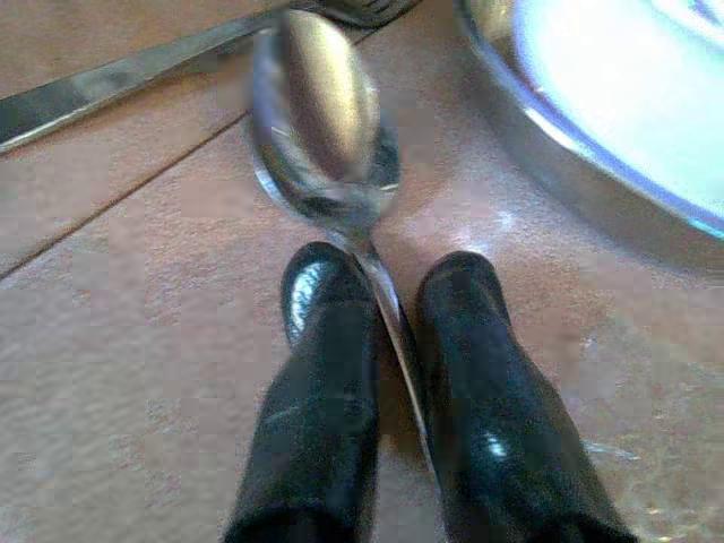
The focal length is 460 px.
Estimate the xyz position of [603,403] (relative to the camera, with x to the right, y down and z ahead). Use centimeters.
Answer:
(6.0, 3.2, 11.2)

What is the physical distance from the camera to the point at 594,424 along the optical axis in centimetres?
10.9

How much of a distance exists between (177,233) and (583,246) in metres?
0.116

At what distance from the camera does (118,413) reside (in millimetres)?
96

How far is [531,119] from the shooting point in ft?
0.371

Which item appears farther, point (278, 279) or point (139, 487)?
point (278, 279)

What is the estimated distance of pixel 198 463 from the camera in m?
0.094

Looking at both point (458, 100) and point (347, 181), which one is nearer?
point (347, 181)

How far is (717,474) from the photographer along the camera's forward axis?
0.107 metres

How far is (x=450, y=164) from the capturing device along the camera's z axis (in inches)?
5.64

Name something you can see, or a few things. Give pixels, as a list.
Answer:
- metal spoon [327,118]

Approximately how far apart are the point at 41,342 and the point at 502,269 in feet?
0.377

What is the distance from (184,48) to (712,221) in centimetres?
15.8

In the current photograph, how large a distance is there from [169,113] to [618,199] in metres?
0.127

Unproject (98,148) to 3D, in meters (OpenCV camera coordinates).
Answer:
(-0.074, -0.036, 0.128)

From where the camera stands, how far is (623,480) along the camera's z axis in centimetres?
10.3

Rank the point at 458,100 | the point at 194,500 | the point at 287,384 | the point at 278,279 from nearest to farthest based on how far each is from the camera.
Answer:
the point at 287,384, the point at 194,500, the point at 278,279, the point at 458,100

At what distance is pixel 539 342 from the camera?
4.62 inches
